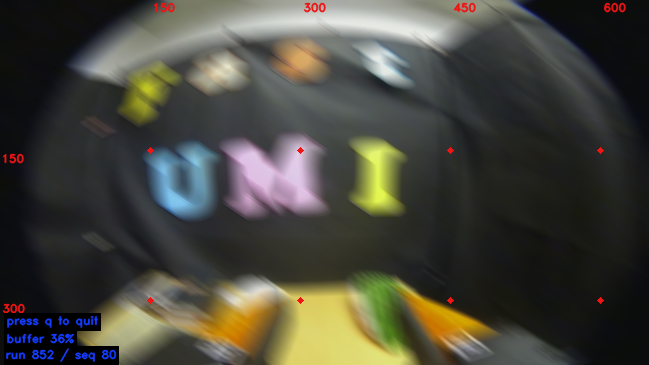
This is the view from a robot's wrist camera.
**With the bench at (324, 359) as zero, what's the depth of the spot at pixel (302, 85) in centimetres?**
~51.3 cm

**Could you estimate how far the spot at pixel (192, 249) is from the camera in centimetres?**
~78.7 cm

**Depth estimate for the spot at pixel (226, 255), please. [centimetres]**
~80.3 cm

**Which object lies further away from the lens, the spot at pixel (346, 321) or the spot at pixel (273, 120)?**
The spot at pixel (273, 120)

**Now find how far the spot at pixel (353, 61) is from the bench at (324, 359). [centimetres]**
~124.9 cm

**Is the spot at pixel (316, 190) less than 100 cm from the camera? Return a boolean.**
True

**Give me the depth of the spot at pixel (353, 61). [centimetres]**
~86.4 cm

